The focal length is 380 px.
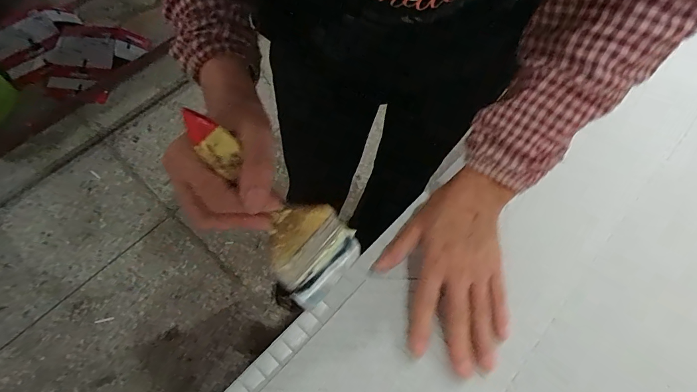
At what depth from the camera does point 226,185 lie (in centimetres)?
25.4

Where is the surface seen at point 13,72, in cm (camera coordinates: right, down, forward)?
(-134.8, -49.6, 153.8)

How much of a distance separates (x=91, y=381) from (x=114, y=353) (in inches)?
3.00

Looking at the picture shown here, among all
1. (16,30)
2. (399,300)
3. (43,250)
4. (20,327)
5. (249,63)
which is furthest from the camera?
(16,30)

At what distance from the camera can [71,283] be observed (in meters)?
1.136

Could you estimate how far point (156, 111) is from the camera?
144.5cm

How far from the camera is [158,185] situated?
50.50 inches

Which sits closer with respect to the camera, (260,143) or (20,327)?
(260,143)

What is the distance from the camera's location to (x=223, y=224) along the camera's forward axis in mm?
266

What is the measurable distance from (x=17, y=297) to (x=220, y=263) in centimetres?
58.6

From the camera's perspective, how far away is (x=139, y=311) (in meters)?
1.084

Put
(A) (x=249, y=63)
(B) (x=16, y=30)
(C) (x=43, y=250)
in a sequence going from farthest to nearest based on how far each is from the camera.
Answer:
1. (B) (x=16, y=30)
2. (C) (x=43, y=250)
3. (A) (x=249, y=63)

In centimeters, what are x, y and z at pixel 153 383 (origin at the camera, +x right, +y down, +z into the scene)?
(-51.3, 49.4, 100.7)

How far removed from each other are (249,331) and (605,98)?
1.009 m

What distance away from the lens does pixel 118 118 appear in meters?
1.450

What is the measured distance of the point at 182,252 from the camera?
1168mm

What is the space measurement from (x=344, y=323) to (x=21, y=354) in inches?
45.68

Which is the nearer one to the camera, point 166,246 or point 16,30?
point 166,246

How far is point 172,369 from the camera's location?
101.8cm

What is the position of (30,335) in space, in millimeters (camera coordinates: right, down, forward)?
(-885, 389, 1065)

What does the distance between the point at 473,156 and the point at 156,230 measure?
113.6 cm

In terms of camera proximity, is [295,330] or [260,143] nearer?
[260,143]

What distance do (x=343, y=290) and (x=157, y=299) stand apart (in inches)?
37.09
